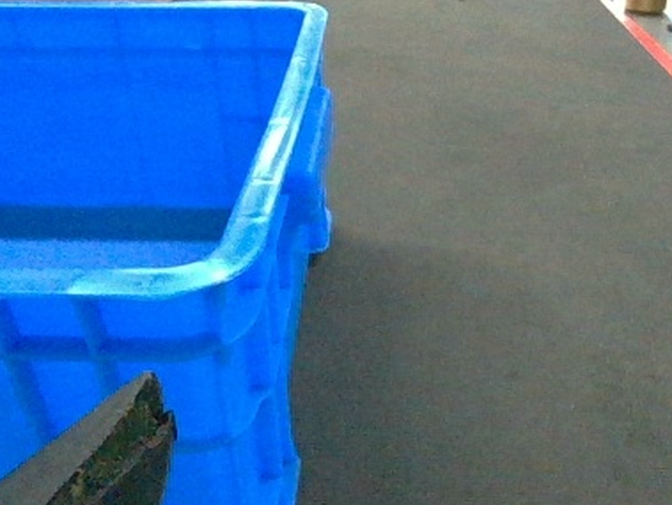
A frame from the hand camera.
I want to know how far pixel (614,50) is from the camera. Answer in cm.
98.1 cm
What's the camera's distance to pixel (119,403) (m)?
0.095 m
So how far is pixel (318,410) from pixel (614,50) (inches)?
31.7 in
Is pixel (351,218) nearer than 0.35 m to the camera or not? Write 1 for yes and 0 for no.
0
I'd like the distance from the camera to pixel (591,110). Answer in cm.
79.9 cm
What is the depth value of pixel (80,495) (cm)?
8.0 cm
